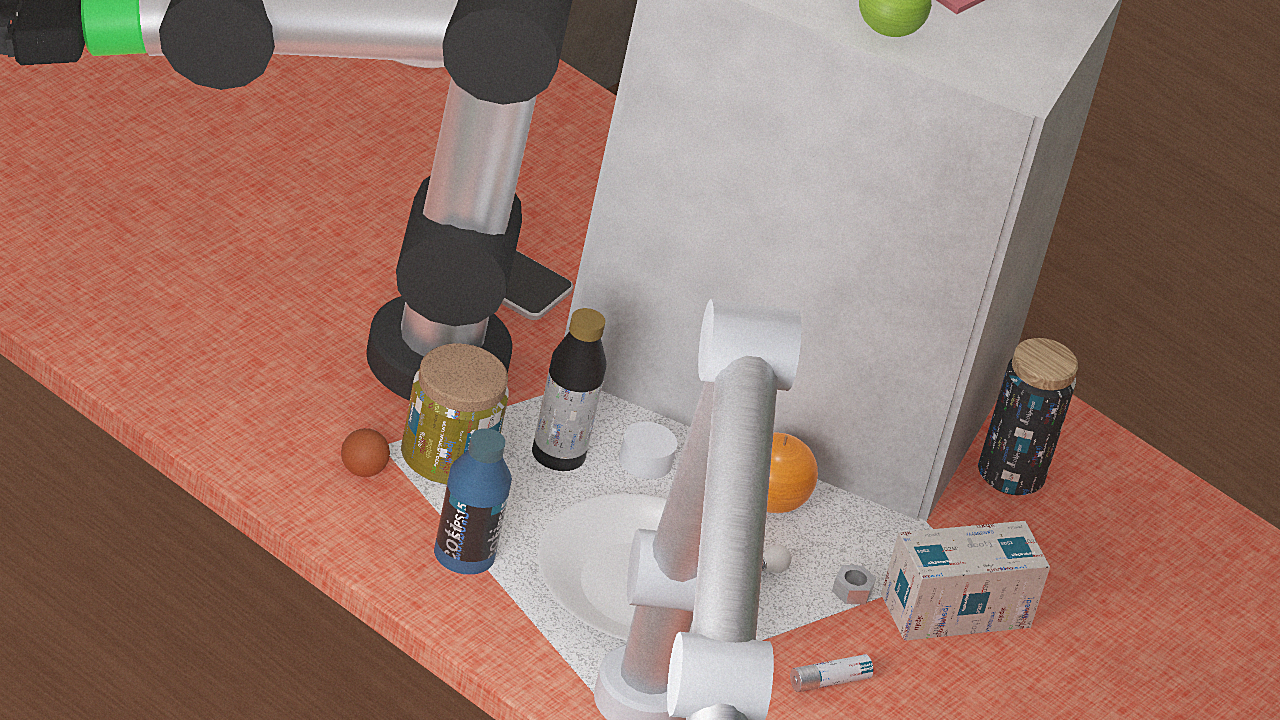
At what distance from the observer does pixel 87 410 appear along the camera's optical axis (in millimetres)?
3999

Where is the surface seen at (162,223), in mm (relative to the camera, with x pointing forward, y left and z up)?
(4185, 441, 126)

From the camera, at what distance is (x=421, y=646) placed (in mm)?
3830

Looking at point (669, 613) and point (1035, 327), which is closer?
point (669, 613)

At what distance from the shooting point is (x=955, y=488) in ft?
13.444

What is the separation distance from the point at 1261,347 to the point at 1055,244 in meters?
0.306

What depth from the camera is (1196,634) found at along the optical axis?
400.4cm

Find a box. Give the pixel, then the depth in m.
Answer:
(964, 580), 3.900 m

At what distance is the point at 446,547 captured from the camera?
3.884 metres

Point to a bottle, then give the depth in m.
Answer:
[571, 394], 3.962 m

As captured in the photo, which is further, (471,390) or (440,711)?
(440,711)

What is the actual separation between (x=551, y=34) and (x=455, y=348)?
320 millimetres

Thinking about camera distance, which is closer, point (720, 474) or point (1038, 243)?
point (720, 474)

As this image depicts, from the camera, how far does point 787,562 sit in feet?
12.972

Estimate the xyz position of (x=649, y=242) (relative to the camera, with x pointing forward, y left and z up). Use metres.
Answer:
(3.997, -0.008, 0.104)

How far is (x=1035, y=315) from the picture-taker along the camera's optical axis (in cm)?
583.8

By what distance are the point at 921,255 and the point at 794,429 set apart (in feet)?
0.803

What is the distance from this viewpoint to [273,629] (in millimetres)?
5146

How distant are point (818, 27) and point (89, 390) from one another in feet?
2.389
